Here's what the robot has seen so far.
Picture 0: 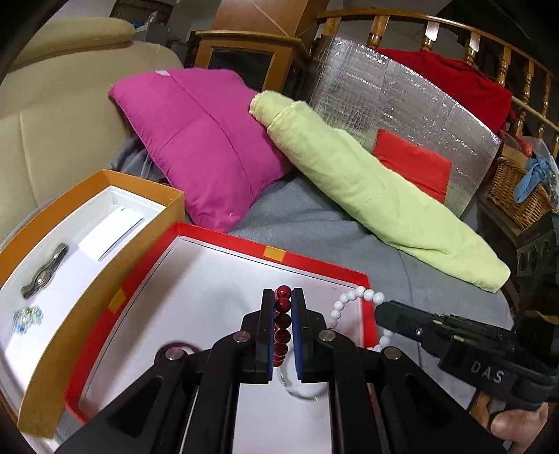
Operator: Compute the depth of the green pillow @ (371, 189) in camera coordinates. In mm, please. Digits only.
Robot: 385
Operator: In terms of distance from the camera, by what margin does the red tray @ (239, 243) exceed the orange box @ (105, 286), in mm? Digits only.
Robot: 118
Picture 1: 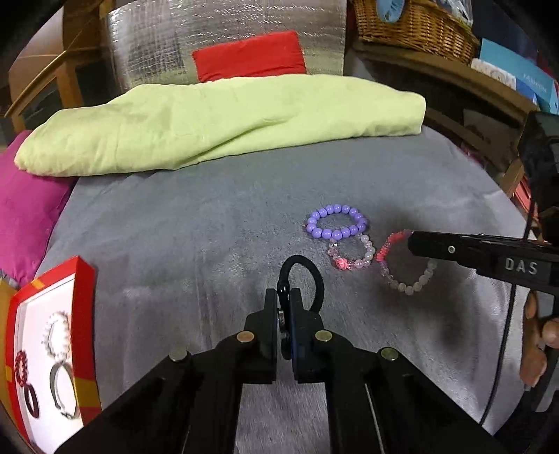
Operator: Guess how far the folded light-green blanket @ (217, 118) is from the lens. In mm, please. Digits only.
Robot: 292
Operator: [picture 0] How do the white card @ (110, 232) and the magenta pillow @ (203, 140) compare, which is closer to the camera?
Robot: white card
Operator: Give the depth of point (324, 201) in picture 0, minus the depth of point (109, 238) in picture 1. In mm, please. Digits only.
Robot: 238
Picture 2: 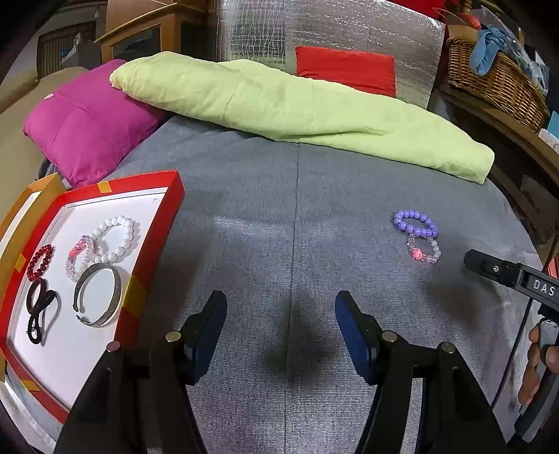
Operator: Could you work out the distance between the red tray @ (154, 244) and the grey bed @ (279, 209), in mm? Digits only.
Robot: 133
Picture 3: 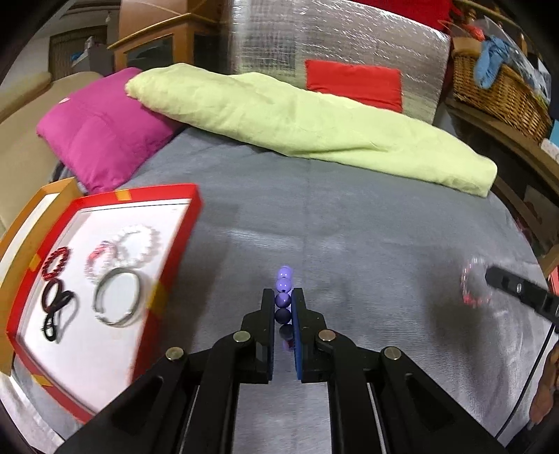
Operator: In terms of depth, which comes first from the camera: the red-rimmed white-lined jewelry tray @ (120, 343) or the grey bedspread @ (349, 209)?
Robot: red-rimmed white-lined jewelry tray
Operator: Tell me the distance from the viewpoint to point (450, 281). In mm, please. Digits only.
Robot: 190
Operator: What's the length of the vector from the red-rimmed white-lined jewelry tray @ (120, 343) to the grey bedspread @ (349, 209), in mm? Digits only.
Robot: 298
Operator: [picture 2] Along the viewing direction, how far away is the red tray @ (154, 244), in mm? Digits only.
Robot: 161
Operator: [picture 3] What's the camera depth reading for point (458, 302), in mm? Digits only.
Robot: 170
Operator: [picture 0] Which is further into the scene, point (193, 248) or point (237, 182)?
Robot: point (237, 182)
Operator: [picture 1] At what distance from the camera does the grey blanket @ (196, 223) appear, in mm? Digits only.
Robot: 226
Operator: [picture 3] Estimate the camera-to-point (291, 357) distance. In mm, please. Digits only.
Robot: 143
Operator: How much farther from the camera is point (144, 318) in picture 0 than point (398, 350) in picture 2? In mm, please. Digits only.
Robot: 113
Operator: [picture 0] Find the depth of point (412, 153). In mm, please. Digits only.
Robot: 763
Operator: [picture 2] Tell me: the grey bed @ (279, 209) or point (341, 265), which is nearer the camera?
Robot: point (341, 265)
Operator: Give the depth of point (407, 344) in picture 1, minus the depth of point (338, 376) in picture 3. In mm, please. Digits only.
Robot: 75
